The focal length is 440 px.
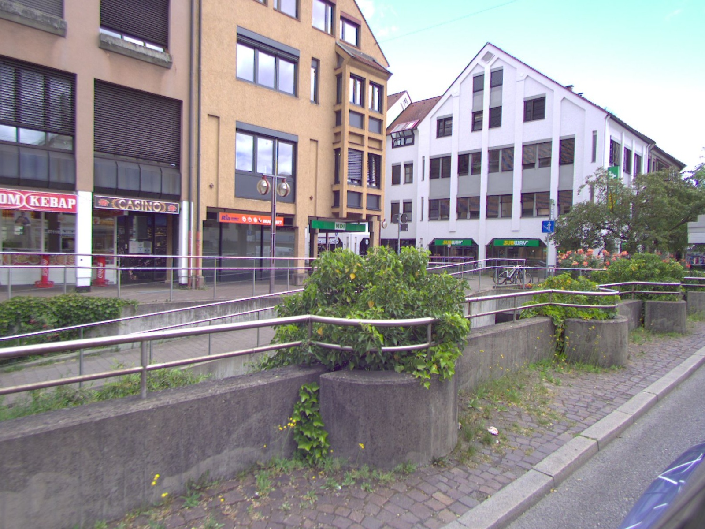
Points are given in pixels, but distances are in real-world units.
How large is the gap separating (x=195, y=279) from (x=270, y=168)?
562cm

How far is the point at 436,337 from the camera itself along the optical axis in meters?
13.4

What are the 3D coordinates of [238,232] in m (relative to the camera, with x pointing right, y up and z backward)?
(-5.20, 1.41, -19.51)

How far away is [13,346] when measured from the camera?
360 inches

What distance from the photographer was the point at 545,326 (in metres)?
5.98

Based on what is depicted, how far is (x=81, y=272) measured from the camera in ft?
41.9

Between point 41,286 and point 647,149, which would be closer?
point 41,286

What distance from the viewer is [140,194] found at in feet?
46.2

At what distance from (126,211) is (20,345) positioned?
7.67 metres

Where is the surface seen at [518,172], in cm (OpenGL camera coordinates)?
(1191, 639, -3239)

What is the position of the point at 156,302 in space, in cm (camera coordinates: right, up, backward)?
(-521, -96, -1128)

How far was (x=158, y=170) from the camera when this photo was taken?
1432 centimetres

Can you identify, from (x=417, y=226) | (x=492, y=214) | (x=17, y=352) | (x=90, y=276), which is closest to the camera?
(x=17, y=352)

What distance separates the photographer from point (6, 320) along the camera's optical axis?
9.62 m

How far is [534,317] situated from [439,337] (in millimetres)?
7587

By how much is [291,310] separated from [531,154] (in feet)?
105

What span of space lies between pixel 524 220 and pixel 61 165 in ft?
94.7

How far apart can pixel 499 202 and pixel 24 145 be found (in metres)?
29.7

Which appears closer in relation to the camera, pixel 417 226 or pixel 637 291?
pixel 637 291

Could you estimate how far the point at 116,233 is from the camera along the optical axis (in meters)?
15.7

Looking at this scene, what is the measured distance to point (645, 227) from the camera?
69.6 feet

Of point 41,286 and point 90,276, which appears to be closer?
point 41,286

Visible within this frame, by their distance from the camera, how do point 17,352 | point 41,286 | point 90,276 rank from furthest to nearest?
point 90,276 > point 41,286 > point 17,352
